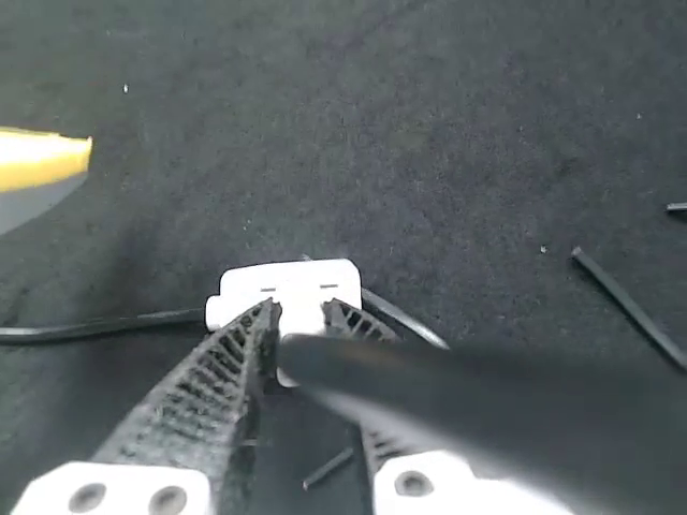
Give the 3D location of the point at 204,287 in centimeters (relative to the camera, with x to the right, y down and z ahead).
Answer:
(-5.4, 1.5, 19.7)

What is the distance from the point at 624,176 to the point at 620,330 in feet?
0.232

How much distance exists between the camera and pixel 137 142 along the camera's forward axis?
23.3cm

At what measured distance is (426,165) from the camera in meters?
0.218

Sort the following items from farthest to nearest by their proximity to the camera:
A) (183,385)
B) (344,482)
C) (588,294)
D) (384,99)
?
(384,99) → (588,294) → (344,482) → (183,385)

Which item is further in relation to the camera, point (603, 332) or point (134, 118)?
point (134, 118)

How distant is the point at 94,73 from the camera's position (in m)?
0.256

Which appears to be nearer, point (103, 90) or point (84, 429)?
point (84, 429)

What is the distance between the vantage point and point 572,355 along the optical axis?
177mm

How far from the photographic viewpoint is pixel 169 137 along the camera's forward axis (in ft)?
0.765

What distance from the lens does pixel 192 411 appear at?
9.1cm

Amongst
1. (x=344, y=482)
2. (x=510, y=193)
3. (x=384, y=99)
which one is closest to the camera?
(x=344, y=482)

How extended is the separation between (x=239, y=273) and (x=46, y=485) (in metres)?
0.100

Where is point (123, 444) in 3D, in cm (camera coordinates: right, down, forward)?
(-3.6, 3.3, 8.2)

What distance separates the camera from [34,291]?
0.201m

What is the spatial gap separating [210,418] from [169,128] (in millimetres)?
182

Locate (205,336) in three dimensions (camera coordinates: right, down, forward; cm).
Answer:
(-5.0, 3.2, 18.4)

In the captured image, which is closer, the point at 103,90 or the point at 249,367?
the point at 249,367

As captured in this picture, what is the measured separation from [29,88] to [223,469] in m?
0.255

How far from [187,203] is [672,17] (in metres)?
0.264

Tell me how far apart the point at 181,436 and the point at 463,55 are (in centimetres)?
22.7

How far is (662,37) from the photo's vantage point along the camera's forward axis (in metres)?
0.247

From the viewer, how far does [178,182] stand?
0.725ft
